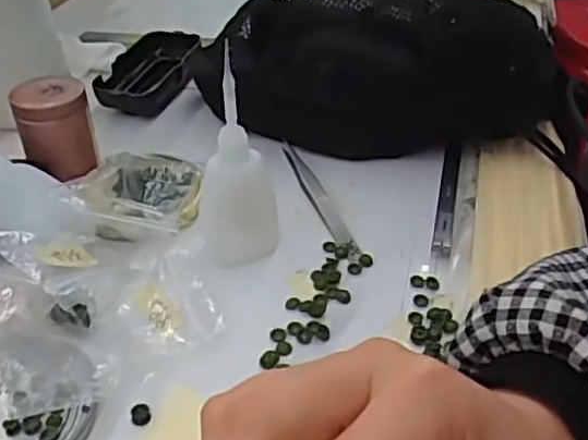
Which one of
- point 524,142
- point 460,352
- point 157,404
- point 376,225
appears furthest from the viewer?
point 524,142

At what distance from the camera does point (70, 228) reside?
15.20 inches

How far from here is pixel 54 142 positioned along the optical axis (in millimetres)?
436

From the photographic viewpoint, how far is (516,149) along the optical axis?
1.538ft

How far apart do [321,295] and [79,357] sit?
4.96 inches

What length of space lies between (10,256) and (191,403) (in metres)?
0.11

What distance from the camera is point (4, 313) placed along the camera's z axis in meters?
0.31

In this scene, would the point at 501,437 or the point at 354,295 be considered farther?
the point at 354,295

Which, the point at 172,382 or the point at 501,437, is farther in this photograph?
the point at 172,382

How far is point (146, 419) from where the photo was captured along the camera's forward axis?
1.031 feet

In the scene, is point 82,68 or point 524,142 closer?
point 524,142

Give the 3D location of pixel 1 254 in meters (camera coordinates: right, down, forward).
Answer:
(-0.135, 0.016, 0.324)

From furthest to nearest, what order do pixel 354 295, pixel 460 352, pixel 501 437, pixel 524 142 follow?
1. pixel 524 142
2. pixel 354 295
3. pixel 460 352
4. pixel 501 437

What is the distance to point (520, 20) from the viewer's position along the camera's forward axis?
1.444 feet

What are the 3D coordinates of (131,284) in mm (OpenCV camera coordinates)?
(-89, 36, 384)

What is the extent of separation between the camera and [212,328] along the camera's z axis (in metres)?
0.34

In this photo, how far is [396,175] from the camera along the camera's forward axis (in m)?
0.46

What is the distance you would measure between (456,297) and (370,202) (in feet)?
0.32

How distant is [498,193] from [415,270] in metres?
0.09

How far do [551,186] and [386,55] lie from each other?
0.14 meters

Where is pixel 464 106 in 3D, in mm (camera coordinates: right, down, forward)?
(118, -79, 473)

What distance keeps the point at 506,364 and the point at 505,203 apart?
0.19m

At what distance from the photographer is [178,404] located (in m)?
0.32
